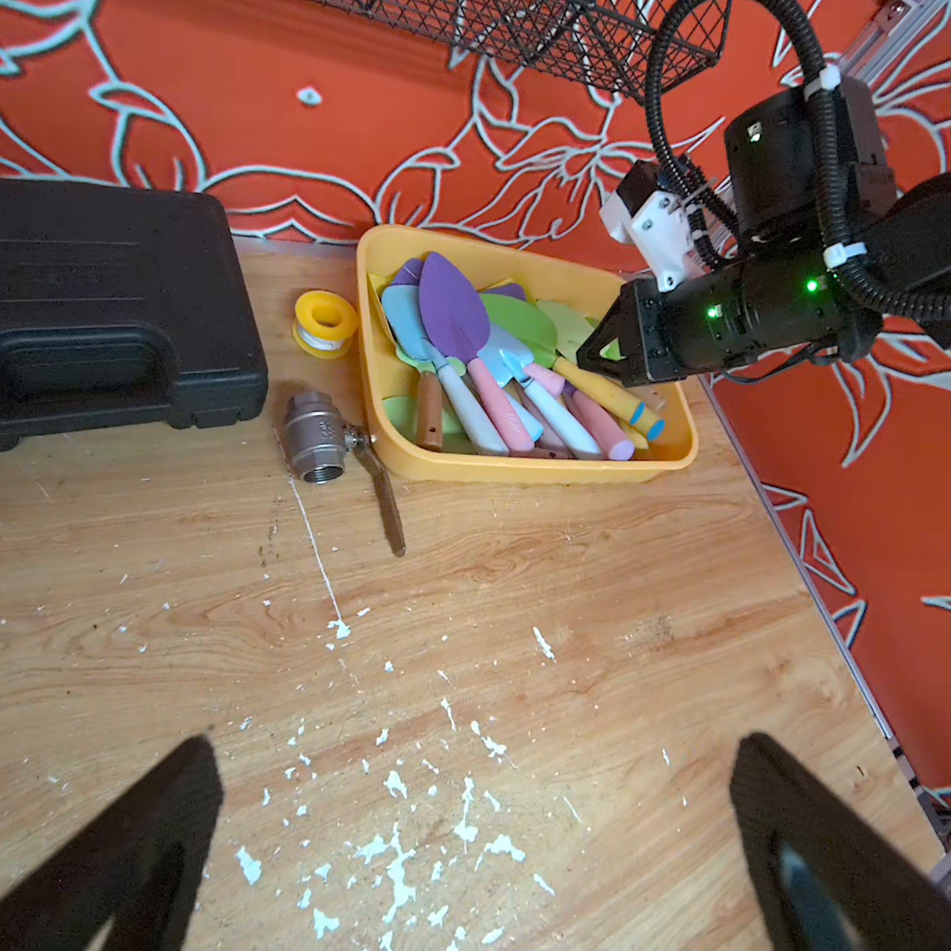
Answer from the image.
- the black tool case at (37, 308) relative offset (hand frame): left: 0.29 m; up: 0.01 m; forward: 0.30 m
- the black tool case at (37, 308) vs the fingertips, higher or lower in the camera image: higher
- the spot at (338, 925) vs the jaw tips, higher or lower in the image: lower
